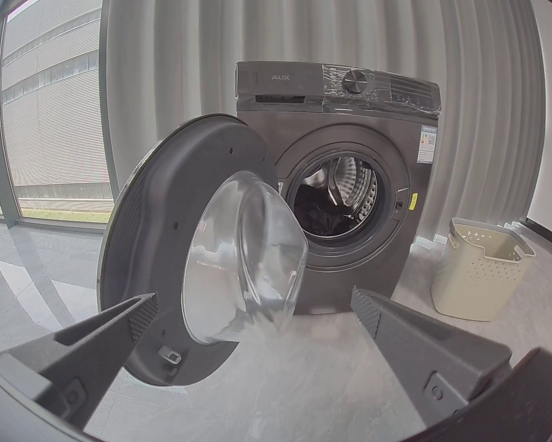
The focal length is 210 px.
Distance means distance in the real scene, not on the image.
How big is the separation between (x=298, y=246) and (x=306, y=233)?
0.281 metres

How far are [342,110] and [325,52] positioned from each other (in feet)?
1.879

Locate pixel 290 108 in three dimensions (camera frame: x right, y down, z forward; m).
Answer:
(0.041, -0.267, 0.453)

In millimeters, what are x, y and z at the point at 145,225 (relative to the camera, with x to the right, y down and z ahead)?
(-117, 7, 164)

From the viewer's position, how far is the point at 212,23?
1.968 feet

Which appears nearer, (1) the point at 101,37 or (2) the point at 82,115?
(1) the point at 101,37

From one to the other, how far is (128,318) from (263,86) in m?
0.500

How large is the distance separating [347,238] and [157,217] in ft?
2.068

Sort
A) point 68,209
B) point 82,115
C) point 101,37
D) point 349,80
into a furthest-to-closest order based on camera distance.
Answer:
point 68,209, point 82,115, point 101,37, point 349,80

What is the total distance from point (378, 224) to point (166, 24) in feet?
3.759

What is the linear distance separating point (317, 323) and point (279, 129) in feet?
2.277

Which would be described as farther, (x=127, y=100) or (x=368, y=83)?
(x=127, y=100)

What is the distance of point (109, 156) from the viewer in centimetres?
83.9

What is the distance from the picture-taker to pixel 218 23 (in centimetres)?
60.9

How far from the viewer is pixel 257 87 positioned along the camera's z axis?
420 millimetres

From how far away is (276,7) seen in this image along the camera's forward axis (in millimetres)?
616

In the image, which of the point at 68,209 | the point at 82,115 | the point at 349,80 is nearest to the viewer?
the point at 349,80

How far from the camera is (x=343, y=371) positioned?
583mm

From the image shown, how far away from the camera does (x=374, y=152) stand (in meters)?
0.522

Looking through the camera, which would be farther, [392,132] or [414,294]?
[414,294]

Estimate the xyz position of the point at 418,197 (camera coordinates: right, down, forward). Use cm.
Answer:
(44.8, -6.1, 58.6)

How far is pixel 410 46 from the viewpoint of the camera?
2.288ft

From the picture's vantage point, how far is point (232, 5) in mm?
568
